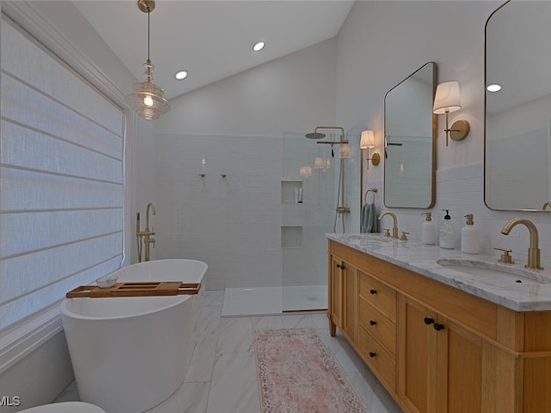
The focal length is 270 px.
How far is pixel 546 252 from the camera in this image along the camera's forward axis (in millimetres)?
1290

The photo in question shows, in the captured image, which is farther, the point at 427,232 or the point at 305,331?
the point at 305,331

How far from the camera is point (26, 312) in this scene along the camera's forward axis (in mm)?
1495

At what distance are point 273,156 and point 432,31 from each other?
89.3 inches

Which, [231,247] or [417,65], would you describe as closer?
[417,65]

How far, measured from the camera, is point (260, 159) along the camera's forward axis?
384cm

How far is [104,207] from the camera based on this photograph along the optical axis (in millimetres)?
2332

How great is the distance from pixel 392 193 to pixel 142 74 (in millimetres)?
2797

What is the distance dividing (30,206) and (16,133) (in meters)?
0.41

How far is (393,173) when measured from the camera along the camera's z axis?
2.50 m

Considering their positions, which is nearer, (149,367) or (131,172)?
(149,367)

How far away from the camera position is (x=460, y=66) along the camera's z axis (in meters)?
1.76

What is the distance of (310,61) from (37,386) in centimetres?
435

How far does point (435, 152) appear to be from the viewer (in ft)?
6.53

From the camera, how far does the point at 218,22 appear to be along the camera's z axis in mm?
2474

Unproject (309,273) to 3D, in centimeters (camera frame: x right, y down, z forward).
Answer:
(44, 88, 350)

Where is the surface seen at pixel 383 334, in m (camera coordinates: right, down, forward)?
(0.64, 0.76, 1.62)

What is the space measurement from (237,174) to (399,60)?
2294 millimetres

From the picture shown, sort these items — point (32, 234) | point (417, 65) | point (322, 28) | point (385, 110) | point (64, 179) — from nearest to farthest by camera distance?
point (32, 234)
point (64, 179)
point (417, 65)
point (385, 110)
point (322, 28)

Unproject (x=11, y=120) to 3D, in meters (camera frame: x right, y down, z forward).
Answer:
(-1.41, -0.46, 1.36)

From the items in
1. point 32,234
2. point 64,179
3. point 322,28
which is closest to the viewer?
point 32,234

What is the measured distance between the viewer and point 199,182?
3722mm

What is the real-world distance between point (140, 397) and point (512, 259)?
2.19m
